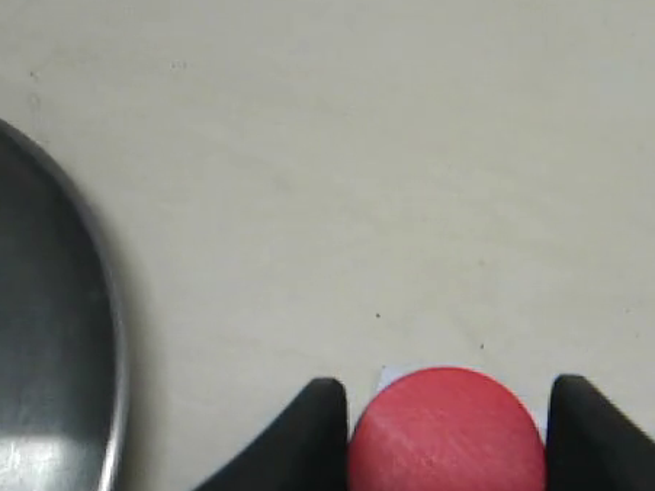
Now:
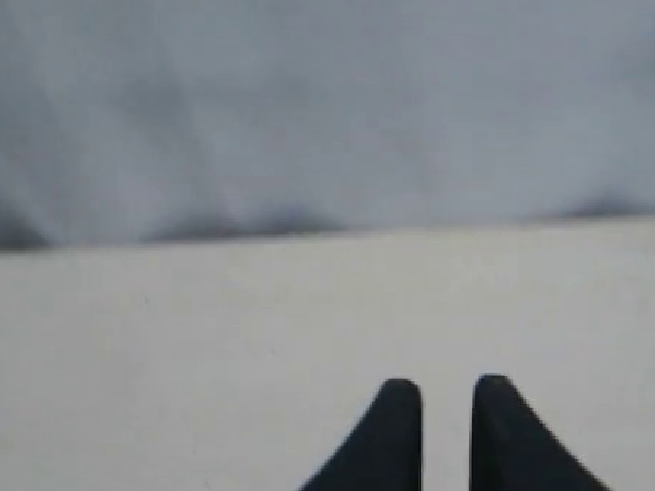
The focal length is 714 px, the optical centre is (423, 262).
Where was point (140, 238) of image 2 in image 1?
out of view
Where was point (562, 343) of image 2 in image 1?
out of view
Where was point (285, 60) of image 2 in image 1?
out of view
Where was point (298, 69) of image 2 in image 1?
out of view
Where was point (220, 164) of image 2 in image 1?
out of view
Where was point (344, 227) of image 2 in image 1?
out of view
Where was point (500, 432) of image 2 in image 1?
on the gripper
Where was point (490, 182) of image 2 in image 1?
out of view
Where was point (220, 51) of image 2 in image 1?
out of view
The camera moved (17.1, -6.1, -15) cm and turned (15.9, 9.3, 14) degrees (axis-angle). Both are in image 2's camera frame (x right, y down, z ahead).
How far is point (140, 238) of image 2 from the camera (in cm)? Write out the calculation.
In image 1: out of view, so can't triangulate
Depth ~ 50.4 cm
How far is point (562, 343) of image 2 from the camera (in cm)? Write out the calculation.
In image 1: out of view, so can't triangulate
Depth ~ 43.0 cm
